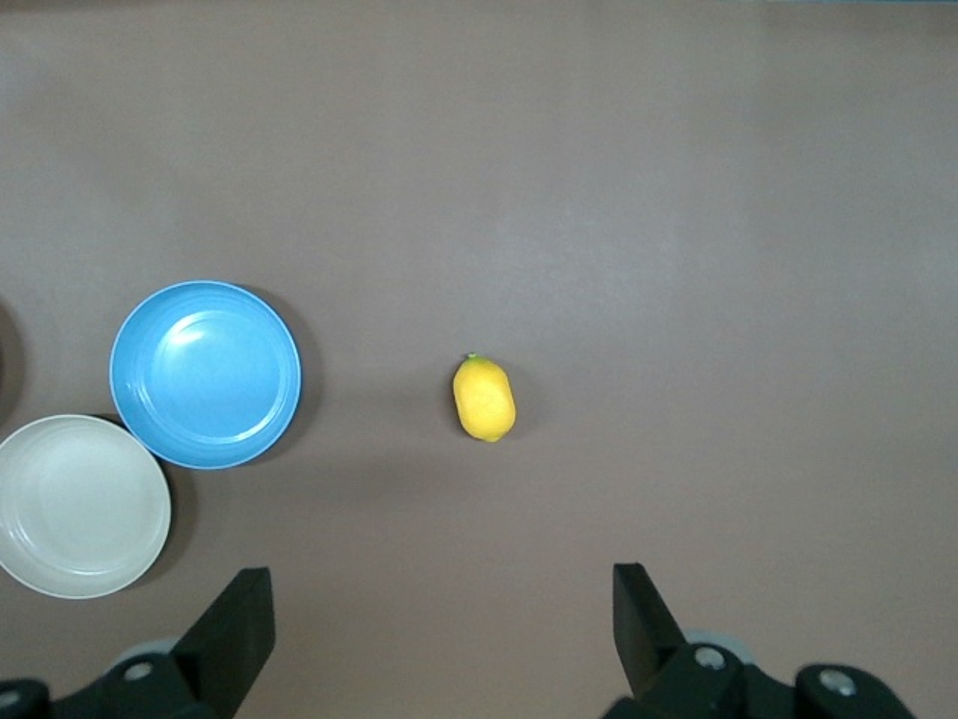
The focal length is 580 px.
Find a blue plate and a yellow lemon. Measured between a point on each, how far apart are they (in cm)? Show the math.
Blue plate: at (204, 360), depth ≈ 61.9 cm
Yellow lemon: at (481, 382), depth ≈ 57.7 cm
Difference in the image plane ≈ 29.8 cm
Depth difference = 61.9 - 57.7 = 4.2 cm
Total distance = √(difference in the image plane² + depth difference²) = √(29.8² + 4.2²) = 30.1 cm
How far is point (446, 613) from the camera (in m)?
0.649
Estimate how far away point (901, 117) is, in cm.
62.3
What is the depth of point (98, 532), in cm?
62.2
